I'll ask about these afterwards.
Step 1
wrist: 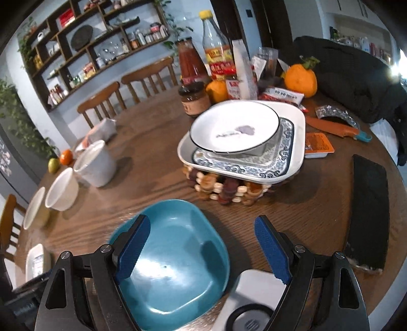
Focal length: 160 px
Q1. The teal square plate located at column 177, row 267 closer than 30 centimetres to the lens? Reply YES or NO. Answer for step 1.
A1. YES

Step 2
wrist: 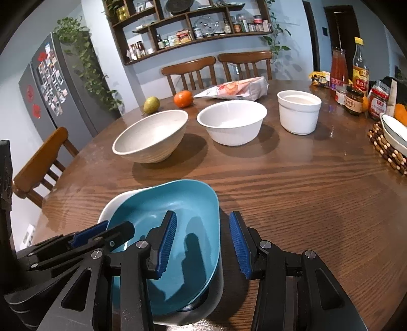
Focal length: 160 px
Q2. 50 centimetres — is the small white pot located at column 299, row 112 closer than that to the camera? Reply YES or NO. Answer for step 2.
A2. YES

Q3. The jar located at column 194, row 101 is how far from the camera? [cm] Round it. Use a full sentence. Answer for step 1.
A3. The camera sees the jar located at column 194, row 101 at a depth of 29 centimetres.

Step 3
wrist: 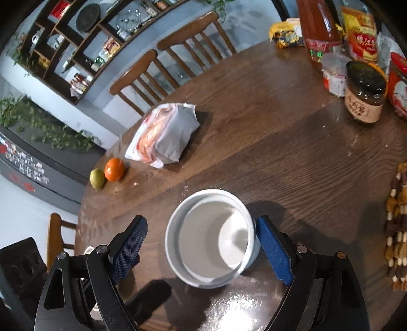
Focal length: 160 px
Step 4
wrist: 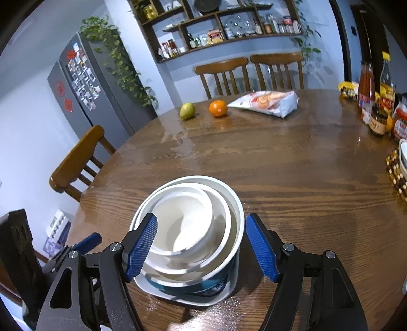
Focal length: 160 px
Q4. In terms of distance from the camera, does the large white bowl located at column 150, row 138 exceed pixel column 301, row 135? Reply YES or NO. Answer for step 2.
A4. YES

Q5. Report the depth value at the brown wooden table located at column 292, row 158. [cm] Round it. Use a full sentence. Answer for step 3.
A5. The estimated depth of the brown wooden table located at column 292, row 158 from the camera is 16 centimetres.

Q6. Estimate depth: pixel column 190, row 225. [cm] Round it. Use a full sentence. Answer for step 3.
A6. Measured from the camera, pixel column 190, row 225 is 15 centimetres away.

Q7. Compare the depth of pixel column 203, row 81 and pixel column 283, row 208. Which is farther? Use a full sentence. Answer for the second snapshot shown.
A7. For pixel column 203, row 81 versus pixel column 283, row 208, the deeper object is pixel column 203, row 81.

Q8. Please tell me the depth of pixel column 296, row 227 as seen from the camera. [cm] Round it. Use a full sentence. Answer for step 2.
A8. Pixel column 296, row 227 has a depth from the camera of 13 centimetres.

